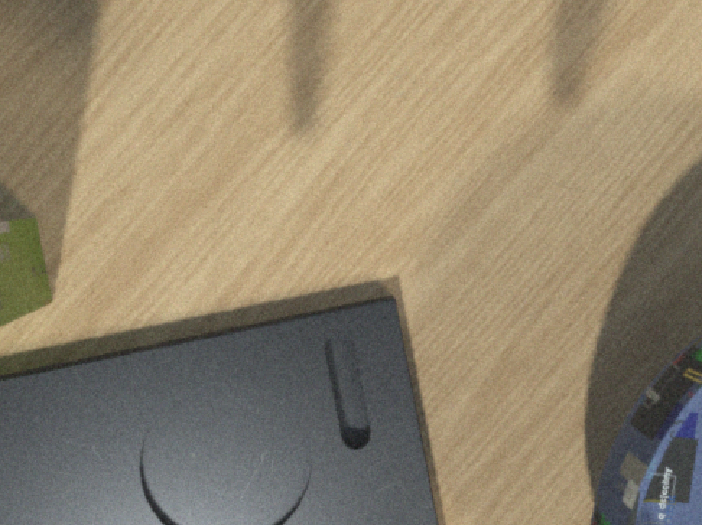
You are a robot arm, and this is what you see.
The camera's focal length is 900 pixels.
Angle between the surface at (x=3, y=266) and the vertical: 0 deg
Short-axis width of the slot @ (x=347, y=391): 0.9 cm
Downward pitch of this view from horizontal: 84 deg
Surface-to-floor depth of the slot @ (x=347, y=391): 0.8 cm
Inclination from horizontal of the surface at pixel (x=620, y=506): 89 deg
